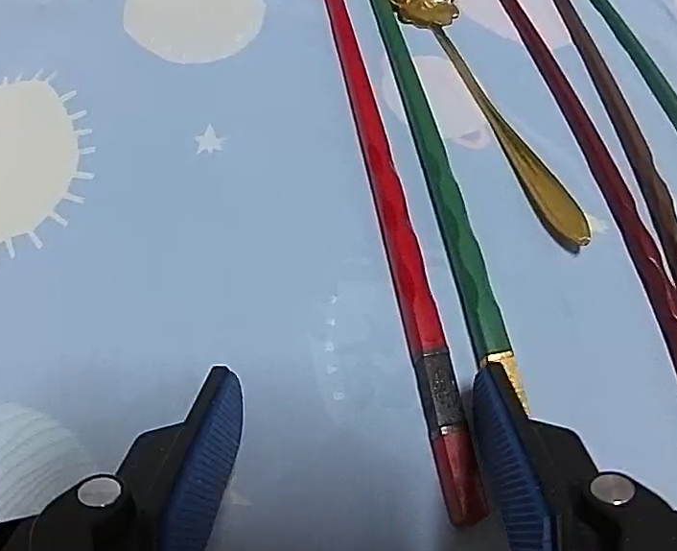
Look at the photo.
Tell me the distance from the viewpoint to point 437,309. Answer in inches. ~5.5 in
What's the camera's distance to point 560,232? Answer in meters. ~0.152 m
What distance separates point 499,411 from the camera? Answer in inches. ~4.1 in
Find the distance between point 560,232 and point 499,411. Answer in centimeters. ~6.7 cm
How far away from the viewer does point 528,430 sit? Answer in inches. ~3.8 in
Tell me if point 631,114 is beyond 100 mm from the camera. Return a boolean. true
